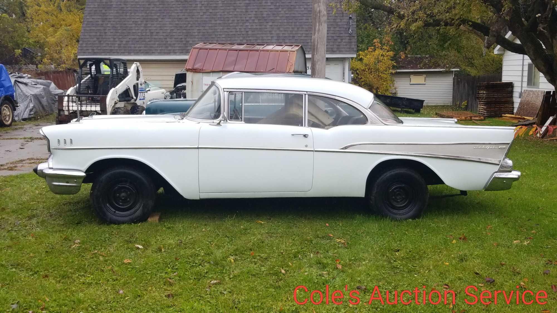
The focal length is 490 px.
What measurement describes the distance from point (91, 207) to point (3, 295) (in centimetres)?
244

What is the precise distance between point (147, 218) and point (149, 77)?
16611 mm

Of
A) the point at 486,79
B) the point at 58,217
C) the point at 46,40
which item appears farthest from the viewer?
the point at 46,40

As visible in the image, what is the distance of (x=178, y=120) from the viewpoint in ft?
18.9

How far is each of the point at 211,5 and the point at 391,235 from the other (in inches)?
769

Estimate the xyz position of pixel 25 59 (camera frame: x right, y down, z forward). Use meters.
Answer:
(-20.34, -7.80, 39.59)

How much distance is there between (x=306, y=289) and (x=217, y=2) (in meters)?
20.6

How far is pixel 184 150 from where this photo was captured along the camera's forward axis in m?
5.38

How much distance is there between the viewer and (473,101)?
25219 mm

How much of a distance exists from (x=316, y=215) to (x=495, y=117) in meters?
16.7

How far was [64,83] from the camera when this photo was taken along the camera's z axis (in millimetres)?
26344

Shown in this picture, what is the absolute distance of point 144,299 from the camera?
3.85 metres

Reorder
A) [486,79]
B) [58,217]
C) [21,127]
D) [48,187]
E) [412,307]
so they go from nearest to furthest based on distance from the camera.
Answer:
1. [412,307]
2. [58,217]
3. [48,187]
4. [21,127]
5. [486,79]

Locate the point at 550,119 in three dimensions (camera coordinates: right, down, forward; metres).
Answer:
(7.62, -1.04, 13.83)

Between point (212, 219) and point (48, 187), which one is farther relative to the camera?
point (48, 187)

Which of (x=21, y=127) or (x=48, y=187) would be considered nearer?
(x=48, y=187)

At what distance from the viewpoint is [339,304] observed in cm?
382

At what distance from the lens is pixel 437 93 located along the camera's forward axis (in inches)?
1291

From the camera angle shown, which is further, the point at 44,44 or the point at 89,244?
the point at 44,44

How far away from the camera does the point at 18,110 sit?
1848 centimetres

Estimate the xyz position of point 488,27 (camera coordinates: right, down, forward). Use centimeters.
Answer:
(585, -362, 1377)

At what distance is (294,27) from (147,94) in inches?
299

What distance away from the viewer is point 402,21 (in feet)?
42.5
